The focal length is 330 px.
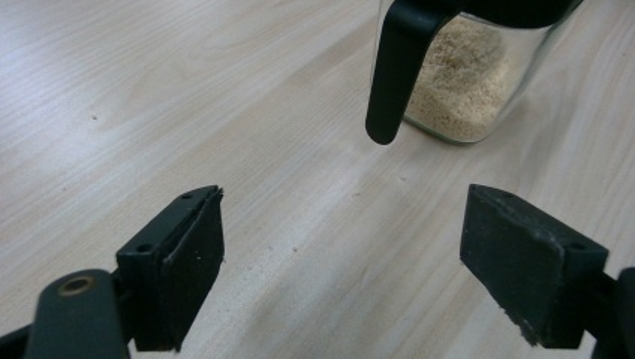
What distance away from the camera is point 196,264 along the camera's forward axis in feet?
0.258

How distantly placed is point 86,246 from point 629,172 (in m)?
0.256

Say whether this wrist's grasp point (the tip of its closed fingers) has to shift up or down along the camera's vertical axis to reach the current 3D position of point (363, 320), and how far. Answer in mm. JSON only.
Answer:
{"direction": "down", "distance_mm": 46}

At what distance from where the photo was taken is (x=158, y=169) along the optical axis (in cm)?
16.5

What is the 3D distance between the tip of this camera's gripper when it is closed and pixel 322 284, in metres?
0.039

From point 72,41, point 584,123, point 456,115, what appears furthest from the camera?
point 72,41

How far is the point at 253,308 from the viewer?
126 millimetres

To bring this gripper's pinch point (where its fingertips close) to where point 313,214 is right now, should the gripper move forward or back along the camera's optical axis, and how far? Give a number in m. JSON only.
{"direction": "forward", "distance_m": 0.035}

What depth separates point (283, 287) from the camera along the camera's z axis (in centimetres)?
13.0

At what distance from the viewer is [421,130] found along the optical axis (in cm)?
17.5

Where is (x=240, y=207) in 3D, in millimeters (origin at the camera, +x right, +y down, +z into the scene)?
(-36, 13, 151)

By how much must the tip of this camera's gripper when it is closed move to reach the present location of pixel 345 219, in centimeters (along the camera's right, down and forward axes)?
(0.3, 1.0, 3.3)

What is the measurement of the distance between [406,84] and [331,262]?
7.6 cm

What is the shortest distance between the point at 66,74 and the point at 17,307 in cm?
15.3

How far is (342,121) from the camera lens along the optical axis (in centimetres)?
18.0

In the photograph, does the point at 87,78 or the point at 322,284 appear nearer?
the point at 322,284

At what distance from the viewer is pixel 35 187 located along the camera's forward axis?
0.524 ft

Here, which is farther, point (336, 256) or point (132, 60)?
point (132, 60)

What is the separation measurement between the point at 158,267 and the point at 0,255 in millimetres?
132

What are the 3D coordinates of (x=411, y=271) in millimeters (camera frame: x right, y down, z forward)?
(38, 38, 133)

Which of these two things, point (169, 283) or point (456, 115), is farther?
point (456, 115)

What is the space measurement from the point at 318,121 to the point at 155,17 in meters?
0.170

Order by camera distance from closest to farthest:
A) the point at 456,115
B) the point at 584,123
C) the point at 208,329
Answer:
the point at 208,329 < the point at 456,115 < the point at 584,123

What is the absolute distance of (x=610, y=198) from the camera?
0.149 metres

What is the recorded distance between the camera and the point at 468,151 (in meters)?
0.166

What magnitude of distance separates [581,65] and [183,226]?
0.249 meters

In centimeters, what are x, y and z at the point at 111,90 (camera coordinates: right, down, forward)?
(-12.8, -5.6, 20.0)
